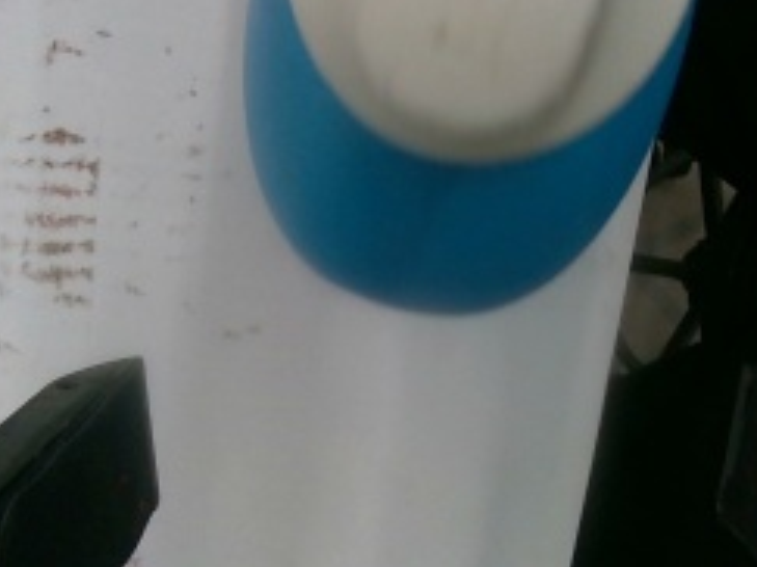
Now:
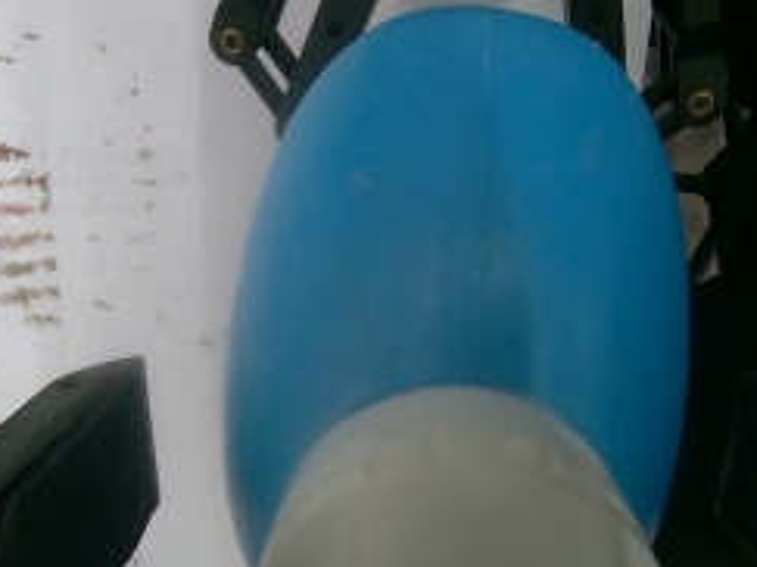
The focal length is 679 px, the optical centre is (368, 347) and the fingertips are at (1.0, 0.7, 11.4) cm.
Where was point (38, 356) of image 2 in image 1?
[63, 335]
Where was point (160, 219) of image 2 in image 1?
[200, 213]
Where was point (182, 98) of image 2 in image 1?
[235, 102]
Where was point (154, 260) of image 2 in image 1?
[189, 250]
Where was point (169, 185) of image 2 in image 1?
[213, 181]
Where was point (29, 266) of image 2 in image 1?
[67, 246]
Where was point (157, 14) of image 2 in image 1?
[225, 25]
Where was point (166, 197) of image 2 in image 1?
[209, 193]
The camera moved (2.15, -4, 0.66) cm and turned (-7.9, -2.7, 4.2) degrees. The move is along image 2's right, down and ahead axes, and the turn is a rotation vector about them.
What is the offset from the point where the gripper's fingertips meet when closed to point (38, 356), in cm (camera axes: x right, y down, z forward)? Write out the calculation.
Match in image 1: (63, 335)
Lens distortion: small
Without the rotation = (63, 335) rotated by (7.9, 2.7, -4.2) degrees = (95, 263)
Disparity in y = 263 − 356 = -93 px
Pixels from centre = 263 − 347 = -84 px
Depth = (focal length × move down − pixels from centre × move ahead) / disparity = (679 × (-4) − (-84) × 0.66) / (-93) = (-2716 − (-55.44)) / (-93) = -2660.56 / (-93) = 28.6 cm
Right of the camera = (x − centre x) × depth / focal length = (38 − 368) × 28.6 / 679 = -13.9 cm
Down from the camera = (y − centre y) × depth / focal length = (356 − 347) × 28.6 / 679 = 0.4 cm
Offset = (right, down, depth) − fingertips = (-13.9, 0.4, 28.6) − (1.0, 0.7, 11.4) = (-14.9, -0.3, 17.2) cm
Between the fingers? no
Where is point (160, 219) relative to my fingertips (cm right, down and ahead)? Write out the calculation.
Match in image 1: (200, 213)
Lens distortion: small
Without the rotation = (200, 213) rotated by (7.9, 2.7, -4.2) degrees = (215, 127)
Disparity in y = 127 − 219 = -92 px
Pixels from centre = 127 − 347 = -220 px
Depth = (focal length × move down − pixels from centre × move ahead) / disparity = (679 × (-4) − (-220) × 0.66) / (-92) = (-2716 − (-145.2)) / (-92) = -2570.8 / (-92) = 27.9 cm
Right of the camera = (x − centre x) × depth / focal length = (160 − 368) × 27.9 / 679 = -8.5 cm
Down from the camera = (y − centre y) × depth / focal length = (219 − 347) × 27.9 / 679 = -5.3 cm
Offset = (right, down, depth) − fingertips = (-8.5, -5.3, 27.9) − (1.0, 0.7, 11.4) = (-9.5, -6.0, 16.5) cm
Between the fingers? no
